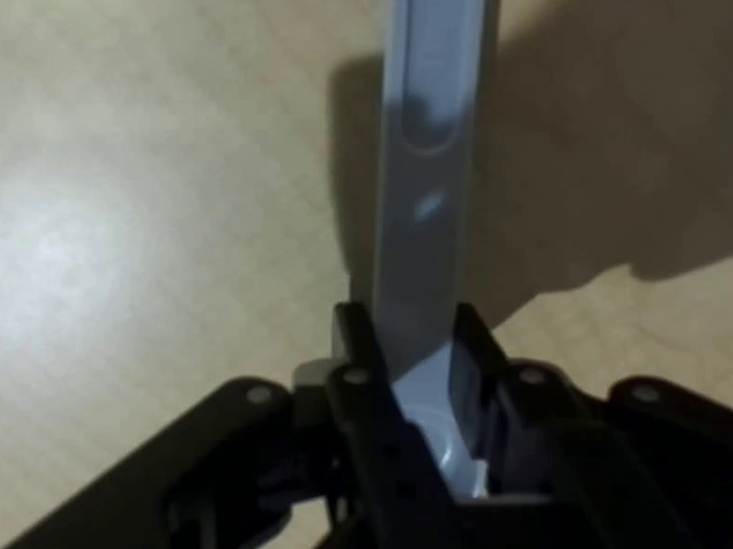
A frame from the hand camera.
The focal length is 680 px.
Operator: Give an estimate of the distance between the grey measuring spoon seen at <426, 182> and the surface at <99, 497>. Tell me briefly.
Robot: Close to 9.4 centimetres.
Operator: depth from camera for the surface at <310, 219>
Tell me briefly.
Robot: 16.7 centimetres.
Operator: Is the gap between the camera and the grey measuring spoon seen at <426, 182> smaller than 40 centimetres?
Robot: Yes.
Operator: how far between the surface at <410, 267> and the surface at <378, 415>
Tell me briefly.
Robot: About 5.1 centimetres.
Operator: Looking at this photo, what's the depth of the surface at <504, 394>? Answer in a sentence.
Robot: Its depth is about 13.0 centimetres.
Operator: the depth at the surface at <378, 415>? Tell me briefly.
Robot: 11.2 centimetres or so.
Operator: Estimate the camera's range to the surface at <403, 14>. Answer in a sentence.
Robot: Its depth is about 14.1 centimetres.
